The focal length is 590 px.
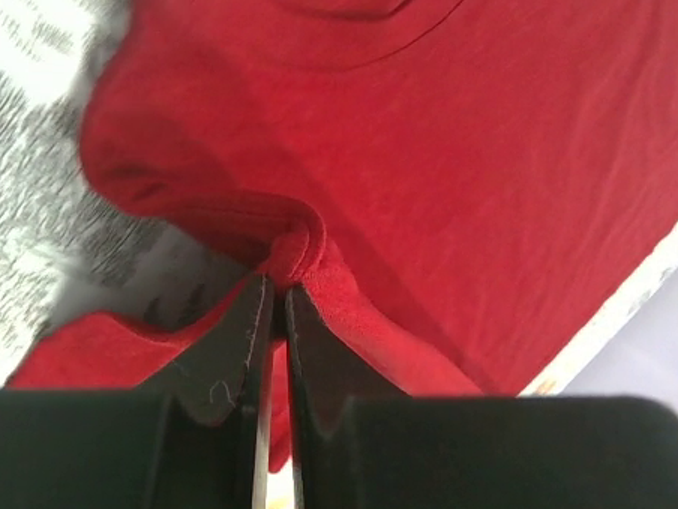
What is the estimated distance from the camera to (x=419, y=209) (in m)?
0.314

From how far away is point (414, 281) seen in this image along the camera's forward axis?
1.183ft

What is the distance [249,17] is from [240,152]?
5.0cm

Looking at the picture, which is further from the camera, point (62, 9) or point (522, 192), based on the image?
point (522, 192)

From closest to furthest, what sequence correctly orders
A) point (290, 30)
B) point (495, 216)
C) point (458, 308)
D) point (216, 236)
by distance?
point (290, 30), point (216, 236), point (495, 216), point (458, 308)

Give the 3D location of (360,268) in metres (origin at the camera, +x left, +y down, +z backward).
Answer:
(-0.011, 0.007, -0.309)

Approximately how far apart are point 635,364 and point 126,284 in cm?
83.1

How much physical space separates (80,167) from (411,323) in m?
0.264

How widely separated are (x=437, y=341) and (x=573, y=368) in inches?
17.60

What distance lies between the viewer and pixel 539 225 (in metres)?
0.433

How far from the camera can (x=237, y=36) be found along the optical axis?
6.97 inches

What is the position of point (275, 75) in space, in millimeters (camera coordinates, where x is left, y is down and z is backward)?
(22, -61, -198)

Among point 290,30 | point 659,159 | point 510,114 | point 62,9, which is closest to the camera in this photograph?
point 62,9

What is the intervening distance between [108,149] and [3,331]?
73 millimetres

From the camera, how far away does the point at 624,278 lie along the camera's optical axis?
27.16 inches

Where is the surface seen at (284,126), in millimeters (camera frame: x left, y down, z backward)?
(20, -47, -216)

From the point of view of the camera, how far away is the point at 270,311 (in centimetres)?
12.1

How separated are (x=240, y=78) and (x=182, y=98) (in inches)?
0.87

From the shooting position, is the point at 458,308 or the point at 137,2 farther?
the point at 458,308

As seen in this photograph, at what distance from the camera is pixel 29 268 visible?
0.179 m

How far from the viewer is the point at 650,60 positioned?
38.5 cm

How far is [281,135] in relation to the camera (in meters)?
0.218
